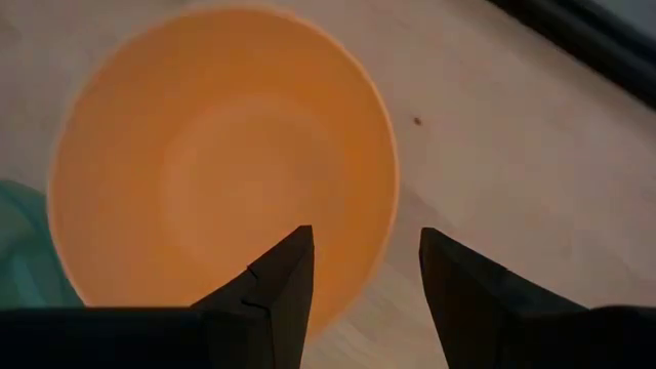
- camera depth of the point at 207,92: 8.3 in.
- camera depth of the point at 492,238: 7.8 in.
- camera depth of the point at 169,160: 8.7 in.
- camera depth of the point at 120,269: 7.1 in.
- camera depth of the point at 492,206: 7.9 in.
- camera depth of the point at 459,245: 3.4 in.
